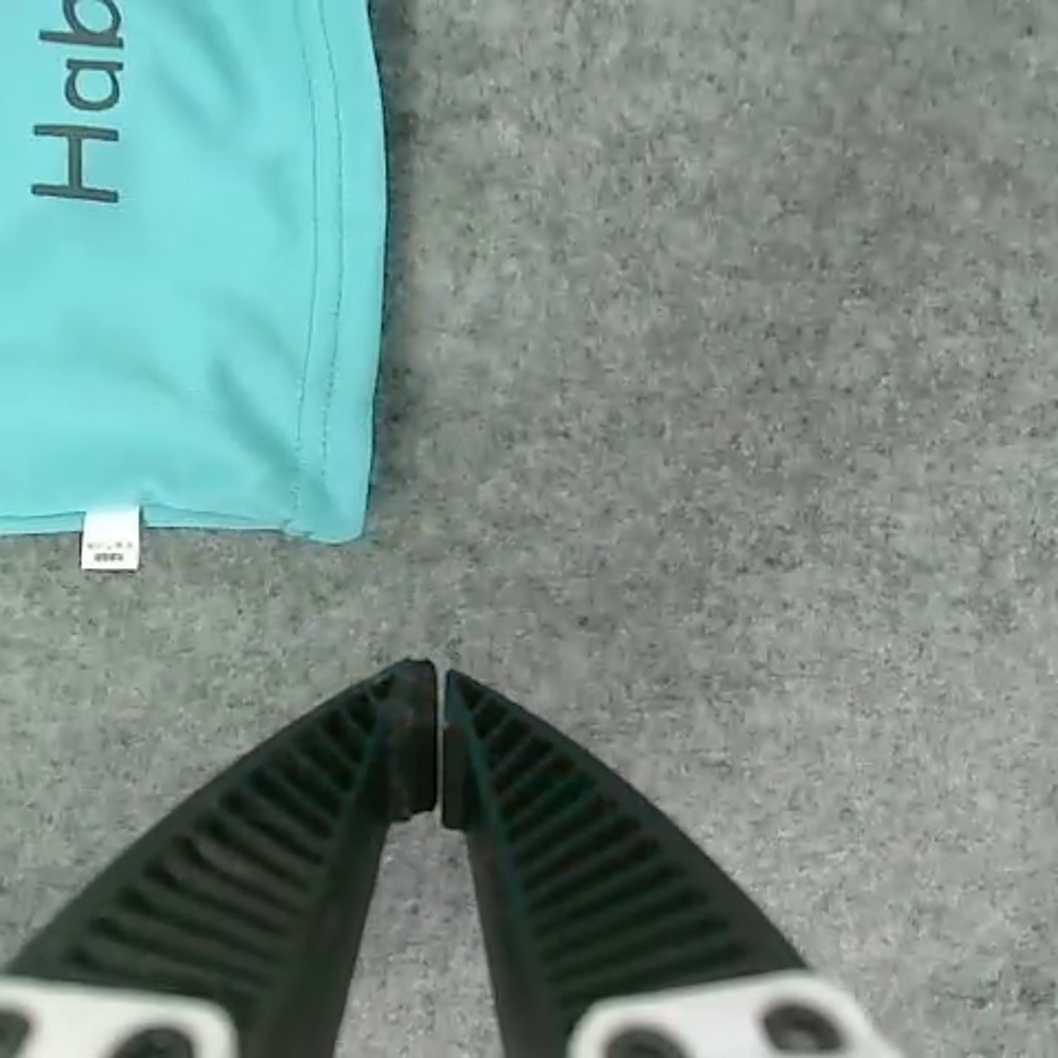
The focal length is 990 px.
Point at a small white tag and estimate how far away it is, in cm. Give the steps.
Pixel: (113, 538)
Edges: (110, 508), (110, 569)
Apparent span = 569 − 508 = 61 px
Actual span ≈ 1.6 cm
Depth = focal length × actual span / apparent span = 990 × 1.6 / 61 = 26.0 cm
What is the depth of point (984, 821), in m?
0.308
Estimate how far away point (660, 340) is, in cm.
26.8
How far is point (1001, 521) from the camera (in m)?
0.291
